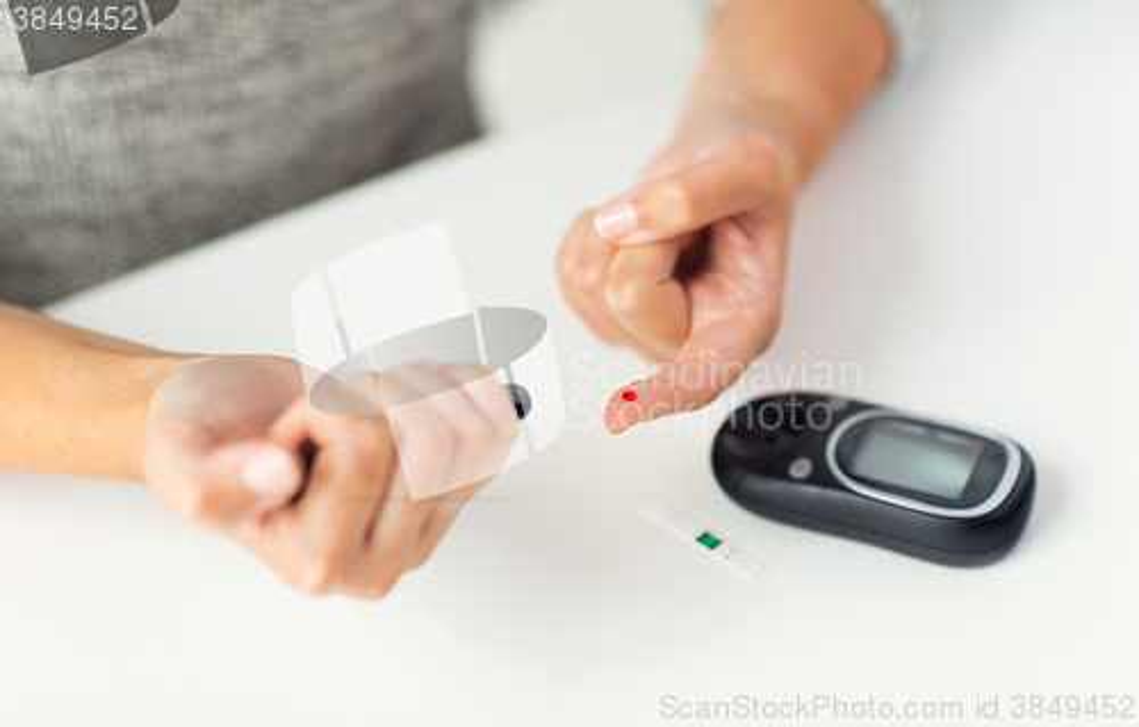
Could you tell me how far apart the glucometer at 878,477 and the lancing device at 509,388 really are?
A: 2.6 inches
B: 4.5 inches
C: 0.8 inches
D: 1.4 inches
B
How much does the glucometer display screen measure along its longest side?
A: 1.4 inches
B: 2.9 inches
A
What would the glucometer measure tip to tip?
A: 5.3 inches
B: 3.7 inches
B
